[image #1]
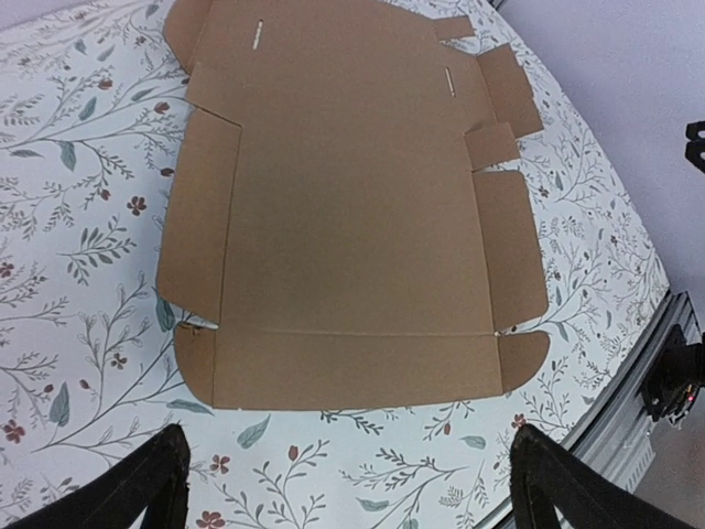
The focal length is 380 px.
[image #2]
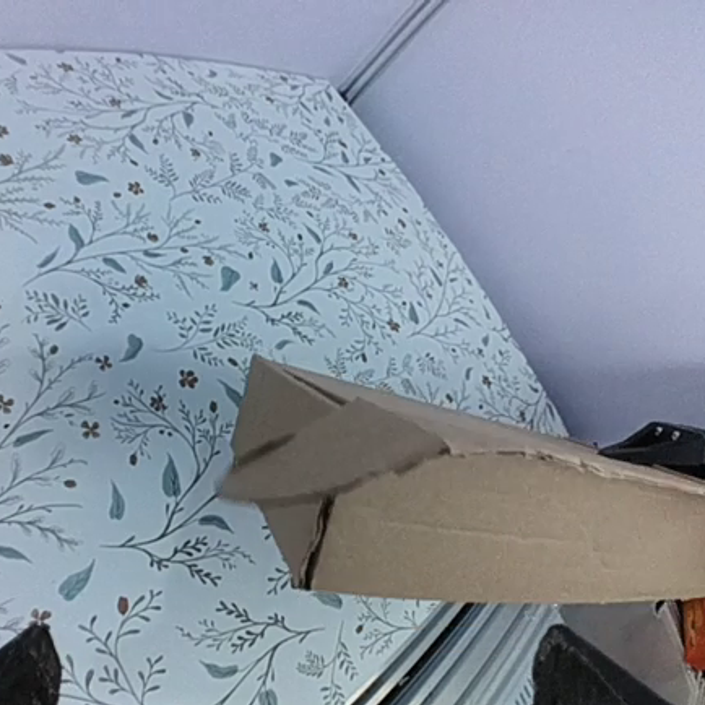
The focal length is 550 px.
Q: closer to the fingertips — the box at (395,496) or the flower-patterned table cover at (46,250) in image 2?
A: the box
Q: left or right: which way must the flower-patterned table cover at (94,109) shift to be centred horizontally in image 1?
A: right
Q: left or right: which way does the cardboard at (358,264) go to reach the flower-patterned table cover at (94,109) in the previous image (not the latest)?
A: left
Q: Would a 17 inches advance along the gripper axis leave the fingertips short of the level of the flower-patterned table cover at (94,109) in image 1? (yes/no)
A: no
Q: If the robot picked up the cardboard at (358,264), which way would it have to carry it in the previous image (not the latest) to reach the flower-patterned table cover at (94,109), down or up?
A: up
